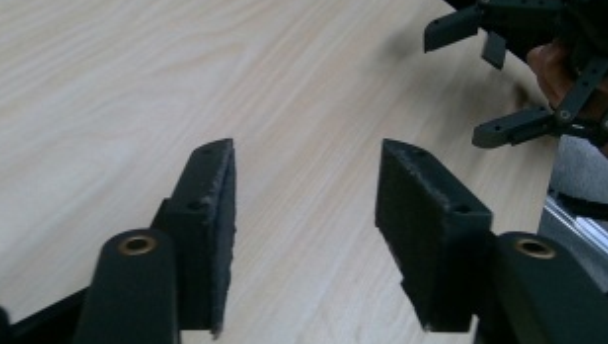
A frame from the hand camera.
Question: What's the distance to pixel (x=439, y=44) from the camera position?
Answer: 31.2 centimetres

Question: What's the distance to pixel (x=344, y=343) from the camera position?
Answer: 21.8 centimetres

Question: What's the distance to pixel (x=524, y=178) from the camera position?
Answer: 33.1 centimetres

